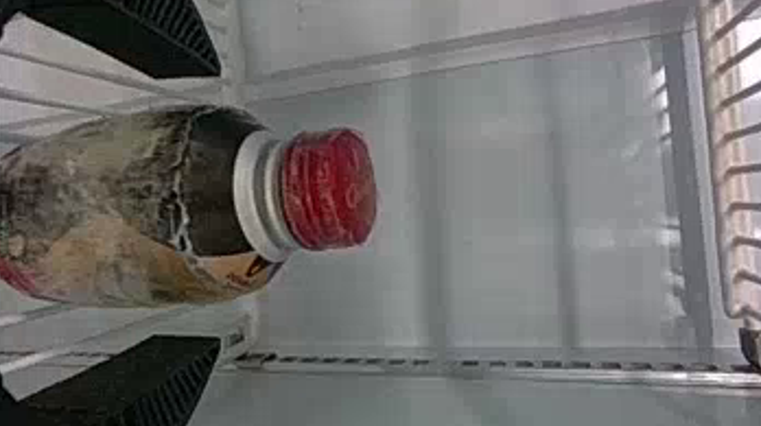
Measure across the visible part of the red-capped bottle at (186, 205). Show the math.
Real span ≈ 6.3 cm
Edge pixels: (186, 105), (186, 302)
Span in the image = 302 - 105 = 197 px
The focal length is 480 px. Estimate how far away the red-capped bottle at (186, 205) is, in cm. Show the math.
Distance from the camera = focal length × real span / span in the image = 480 × 6.3 / 197 = 15.4 cm
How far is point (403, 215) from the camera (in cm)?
30.9
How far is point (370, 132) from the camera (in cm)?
31.2
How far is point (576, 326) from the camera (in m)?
0.281
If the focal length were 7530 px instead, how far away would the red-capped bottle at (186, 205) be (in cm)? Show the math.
Distance from the camera = focal length × real span / span in the image = 7530 × 6.3 / 197 = 240.8 cm
